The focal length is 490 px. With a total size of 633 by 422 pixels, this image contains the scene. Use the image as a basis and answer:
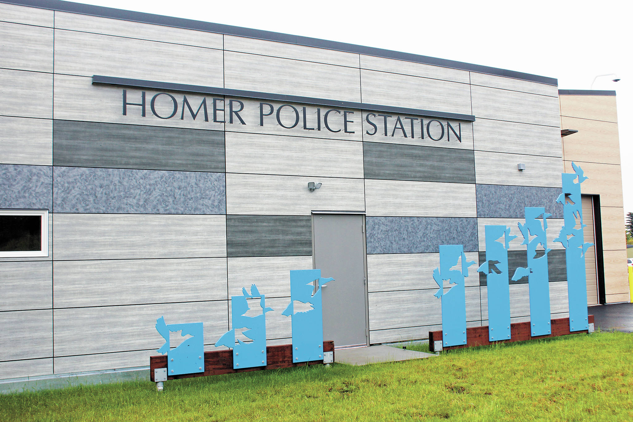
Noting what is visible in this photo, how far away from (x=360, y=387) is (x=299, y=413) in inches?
45.1

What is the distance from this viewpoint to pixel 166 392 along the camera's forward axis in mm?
5797

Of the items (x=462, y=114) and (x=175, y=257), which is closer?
(x=175, y=257)

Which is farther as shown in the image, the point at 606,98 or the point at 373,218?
the point at 606,98

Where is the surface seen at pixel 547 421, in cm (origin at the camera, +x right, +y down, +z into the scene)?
(207, 189, 443)

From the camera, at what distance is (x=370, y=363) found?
7.10 m

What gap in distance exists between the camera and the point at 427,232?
30.1ft

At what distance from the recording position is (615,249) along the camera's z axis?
567 inches

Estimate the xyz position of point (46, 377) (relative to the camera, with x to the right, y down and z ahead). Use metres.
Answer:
(-3.57, 2.20, 6.51)

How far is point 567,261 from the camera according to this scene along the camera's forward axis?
8820 millimetres

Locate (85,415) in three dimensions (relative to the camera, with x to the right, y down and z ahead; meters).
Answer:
(-2.33, 2.06, 4.96)

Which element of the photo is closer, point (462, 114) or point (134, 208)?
point (134, 208)

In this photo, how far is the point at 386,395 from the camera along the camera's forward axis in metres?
5.42

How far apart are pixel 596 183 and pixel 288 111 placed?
414 inches

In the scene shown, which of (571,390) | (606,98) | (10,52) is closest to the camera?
(571,390)

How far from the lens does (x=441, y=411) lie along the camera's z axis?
4.79 metres

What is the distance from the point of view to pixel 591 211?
14469 mm

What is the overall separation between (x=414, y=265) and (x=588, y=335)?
10.8ft

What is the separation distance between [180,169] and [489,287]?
209 inches

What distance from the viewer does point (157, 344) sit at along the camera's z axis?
7.15 meters

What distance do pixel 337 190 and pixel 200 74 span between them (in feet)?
9.64

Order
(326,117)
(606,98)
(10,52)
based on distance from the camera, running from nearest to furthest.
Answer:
(10,52), (326,117), (606,98)

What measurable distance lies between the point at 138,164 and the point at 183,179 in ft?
2.20
